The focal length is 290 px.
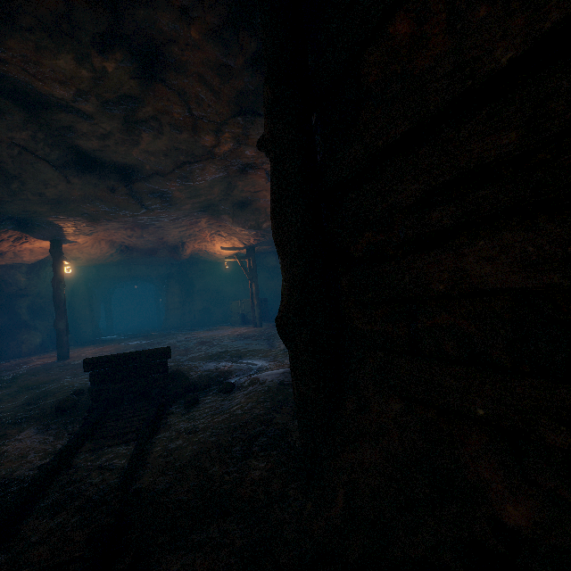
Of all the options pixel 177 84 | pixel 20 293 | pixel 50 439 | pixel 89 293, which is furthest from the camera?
pixel 89 293

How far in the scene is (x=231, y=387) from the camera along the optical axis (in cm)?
446

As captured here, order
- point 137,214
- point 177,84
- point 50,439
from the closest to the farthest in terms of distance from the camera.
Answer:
point 50,439 → point 177,84 → point 137,214

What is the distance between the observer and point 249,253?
655 inches

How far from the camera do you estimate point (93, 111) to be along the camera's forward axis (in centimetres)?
500

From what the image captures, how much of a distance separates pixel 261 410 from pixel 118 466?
1.46 metres

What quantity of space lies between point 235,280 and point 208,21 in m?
21.2

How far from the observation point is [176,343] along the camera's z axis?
12.4 metres

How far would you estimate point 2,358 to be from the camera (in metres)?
13.4

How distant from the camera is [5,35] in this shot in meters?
3.40

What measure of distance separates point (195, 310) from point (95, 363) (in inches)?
770

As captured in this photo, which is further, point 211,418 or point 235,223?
point 235,223

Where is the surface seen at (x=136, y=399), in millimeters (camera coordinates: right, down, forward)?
(-2368, 1813, 4551)

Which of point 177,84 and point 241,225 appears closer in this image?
point 177,84

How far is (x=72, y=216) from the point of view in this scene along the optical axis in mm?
8711

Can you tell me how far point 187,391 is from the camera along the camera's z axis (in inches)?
187

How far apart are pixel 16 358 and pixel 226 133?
15037 mm

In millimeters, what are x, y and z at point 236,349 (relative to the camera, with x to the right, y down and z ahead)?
(-1477, 1938, 8672)

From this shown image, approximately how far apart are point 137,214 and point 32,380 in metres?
5.20

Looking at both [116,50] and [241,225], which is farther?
[241,225]

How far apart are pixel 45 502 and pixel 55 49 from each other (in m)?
5.01

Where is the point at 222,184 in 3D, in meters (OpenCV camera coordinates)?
(-1.88, -3.03, 8.53)

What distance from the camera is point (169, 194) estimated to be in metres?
8.36
